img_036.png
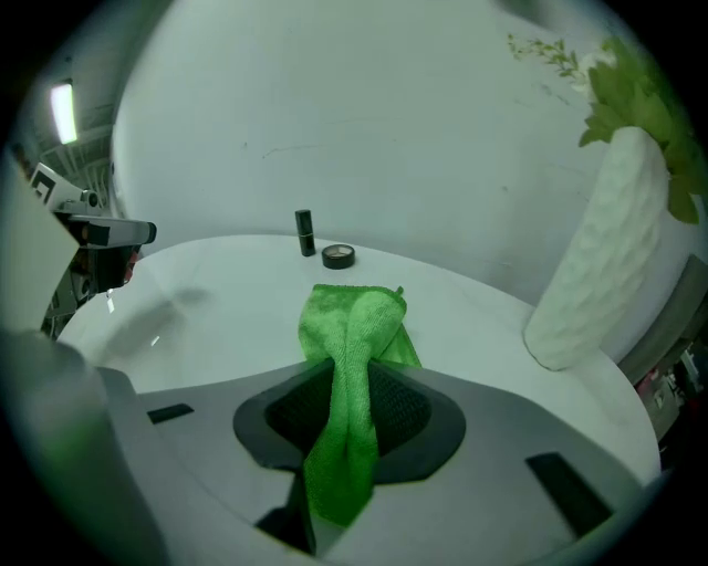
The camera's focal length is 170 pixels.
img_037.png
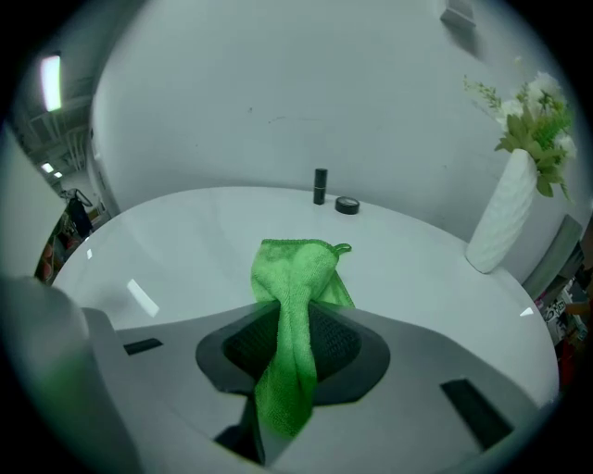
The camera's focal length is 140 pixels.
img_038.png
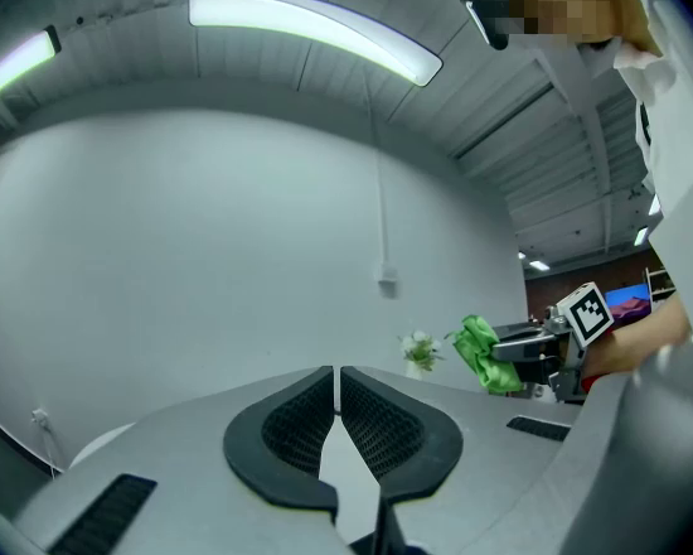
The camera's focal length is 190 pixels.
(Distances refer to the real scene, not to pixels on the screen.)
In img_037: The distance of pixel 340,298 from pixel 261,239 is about 0.139 meters.
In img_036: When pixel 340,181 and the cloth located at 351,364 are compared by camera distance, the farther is pixel 340,181.
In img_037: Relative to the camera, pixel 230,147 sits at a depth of 0.364 meters.
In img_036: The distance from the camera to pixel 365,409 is 0.092 meters.
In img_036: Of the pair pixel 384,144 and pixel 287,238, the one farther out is pixel 287,238.
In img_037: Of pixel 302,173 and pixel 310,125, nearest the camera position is pixel 310,125.
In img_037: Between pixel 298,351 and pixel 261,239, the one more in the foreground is pixel 298,351.
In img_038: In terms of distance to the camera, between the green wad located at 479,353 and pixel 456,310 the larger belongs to pixel 456,310.
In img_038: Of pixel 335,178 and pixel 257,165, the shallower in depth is pixel 257,165.
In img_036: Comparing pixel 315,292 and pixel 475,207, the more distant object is pixel 475,207.
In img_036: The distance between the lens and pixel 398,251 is 0.306 meters.
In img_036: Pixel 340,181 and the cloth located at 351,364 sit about 0.286 meters from each other.
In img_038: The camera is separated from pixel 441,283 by 1.077 meters.
